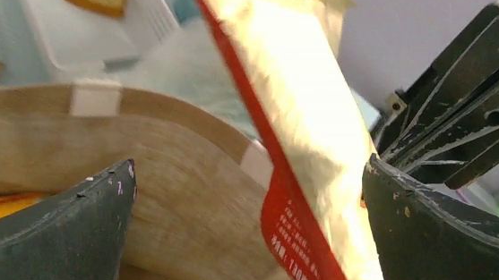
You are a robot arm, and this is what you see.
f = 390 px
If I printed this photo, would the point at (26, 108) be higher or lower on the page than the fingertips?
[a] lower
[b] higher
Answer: [b] higher
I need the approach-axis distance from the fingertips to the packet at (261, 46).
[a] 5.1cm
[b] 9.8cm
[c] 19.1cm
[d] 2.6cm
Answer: [d] 2.6cm
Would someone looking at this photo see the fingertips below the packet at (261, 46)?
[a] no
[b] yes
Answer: [b] yes
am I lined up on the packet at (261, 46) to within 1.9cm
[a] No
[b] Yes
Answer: [a] No
